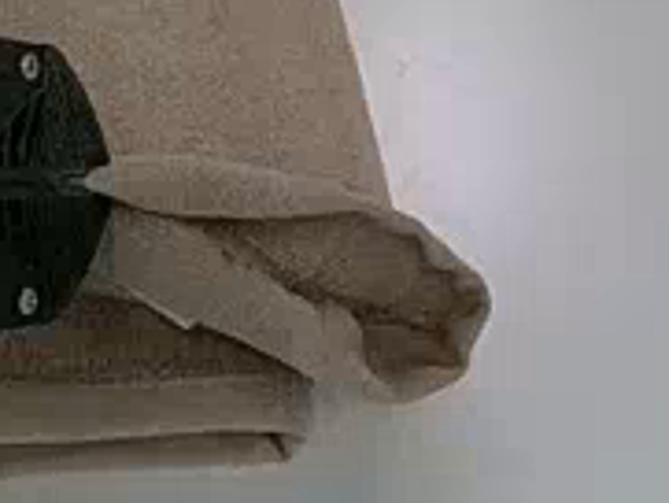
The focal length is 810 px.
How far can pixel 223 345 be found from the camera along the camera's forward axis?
0.242 m

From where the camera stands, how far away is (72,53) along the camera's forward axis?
0.865 feet

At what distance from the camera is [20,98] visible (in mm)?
169

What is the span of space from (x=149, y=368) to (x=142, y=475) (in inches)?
1.14

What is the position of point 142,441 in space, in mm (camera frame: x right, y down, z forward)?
(-51, 50, 223)

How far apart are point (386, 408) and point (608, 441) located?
8.3cm

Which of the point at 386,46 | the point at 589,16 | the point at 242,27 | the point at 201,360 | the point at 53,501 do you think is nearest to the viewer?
the point at 53,501

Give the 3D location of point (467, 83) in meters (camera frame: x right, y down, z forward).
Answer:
(0.059, -0.075, 0.351)

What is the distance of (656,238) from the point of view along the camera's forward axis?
1.121 feet

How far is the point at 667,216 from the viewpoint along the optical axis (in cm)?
35.3

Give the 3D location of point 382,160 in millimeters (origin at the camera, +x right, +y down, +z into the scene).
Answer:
(19, -35, 304)

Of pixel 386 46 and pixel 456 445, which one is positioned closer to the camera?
pixel 456 445

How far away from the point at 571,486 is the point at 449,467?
0.145 feet

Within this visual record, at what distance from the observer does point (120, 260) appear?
0.216 m

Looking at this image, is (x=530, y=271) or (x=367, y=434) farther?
(x=530, y=271)

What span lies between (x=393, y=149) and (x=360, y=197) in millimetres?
83

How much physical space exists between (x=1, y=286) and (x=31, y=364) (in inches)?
2.54

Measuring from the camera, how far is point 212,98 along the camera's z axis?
0.276 meters

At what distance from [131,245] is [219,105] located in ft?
0.260

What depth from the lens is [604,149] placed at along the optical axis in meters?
0.361

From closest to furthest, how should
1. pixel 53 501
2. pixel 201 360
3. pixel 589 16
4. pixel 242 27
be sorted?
pixel 53 501, pixel 201 360, pixel 242 27, pixel 589 16

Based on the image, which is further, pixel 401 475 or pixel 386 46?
pixel 386 46

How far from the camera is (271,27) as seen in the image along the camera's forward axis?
0.301 meters
